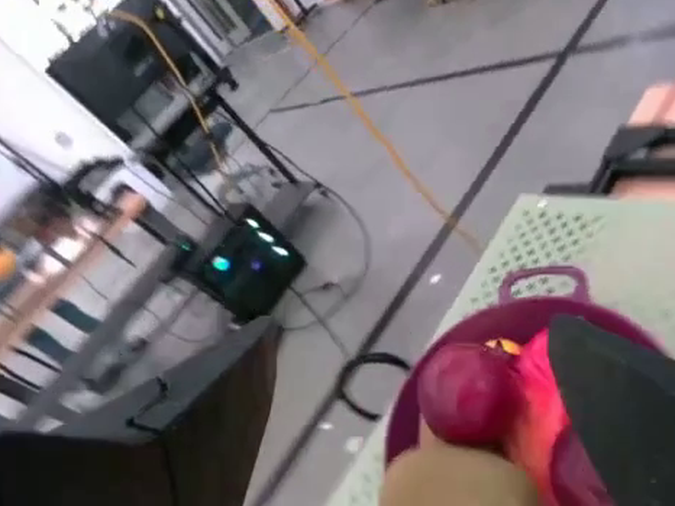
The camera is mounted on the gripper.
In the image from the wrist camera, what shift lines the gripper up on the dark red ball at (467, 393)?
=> Right 0.034 m, then down 0.075 m
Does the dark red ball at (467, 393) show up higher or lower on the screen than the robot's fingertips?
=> Lower
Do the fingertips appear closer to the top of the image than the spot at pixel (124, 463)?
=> Yes
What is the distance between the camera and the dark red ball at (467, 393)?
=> About 0.207 m
